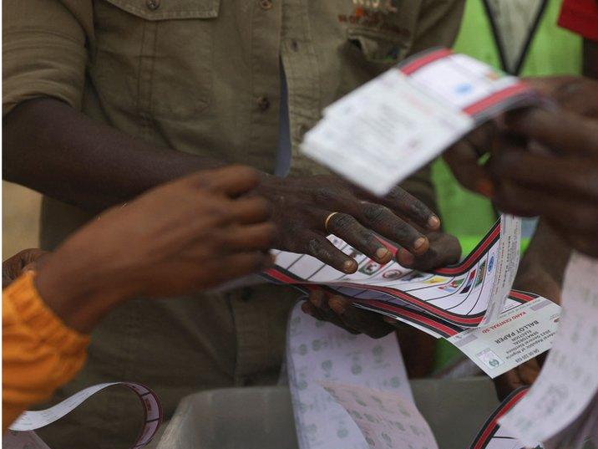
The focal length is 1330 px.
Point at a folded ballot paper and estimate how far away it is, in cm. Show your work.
Pixel: (444, 296)
Opposite edges: (276, 263), (557, 321)
Span in the image = sqrt((557 - 276)^2 + (321 - 263)^2) = 287 px
Real span: about 22.3 cm
Distance = focal length * real span / span in the image = 1330 * 22.3 / 287 = 103.3 cm
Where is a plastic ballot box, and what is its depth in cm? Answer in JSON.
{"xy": [437, 406], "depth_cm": 115.2}
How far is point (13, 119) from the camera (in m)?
1.171
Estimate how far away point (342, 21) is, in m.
1.310
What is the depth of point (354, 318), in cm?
108.4
